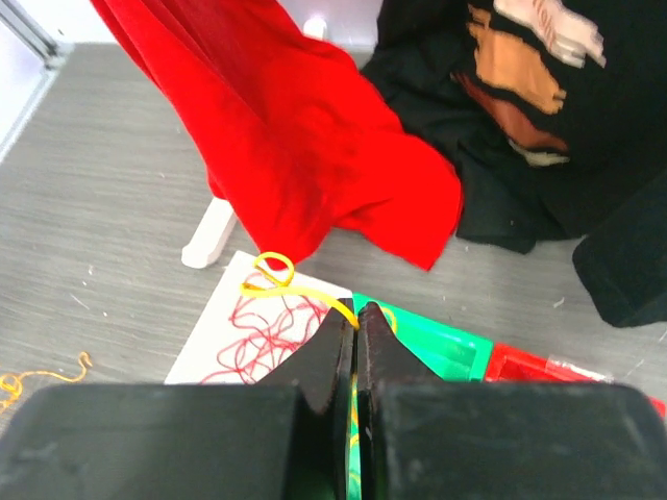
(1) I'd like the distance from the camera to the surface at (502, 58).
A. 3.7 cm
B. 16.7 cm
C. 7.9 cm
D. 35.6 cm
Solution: D
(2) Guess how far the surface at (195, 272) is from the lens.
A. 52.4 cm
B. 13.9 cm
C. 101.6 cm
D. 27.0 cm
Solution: A
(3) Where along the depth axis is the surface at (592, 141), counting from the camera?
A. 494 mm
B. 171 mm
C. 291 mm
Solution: C
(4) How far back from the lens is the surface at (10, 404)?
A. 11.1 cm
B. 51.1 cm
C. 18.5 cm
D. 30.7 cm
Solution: B
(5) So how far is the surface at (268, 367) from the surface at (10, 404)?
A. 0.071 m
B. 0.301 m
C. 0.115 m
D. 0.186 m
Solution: B
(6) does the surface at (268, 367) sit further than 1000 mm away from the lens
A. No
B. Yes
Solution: A
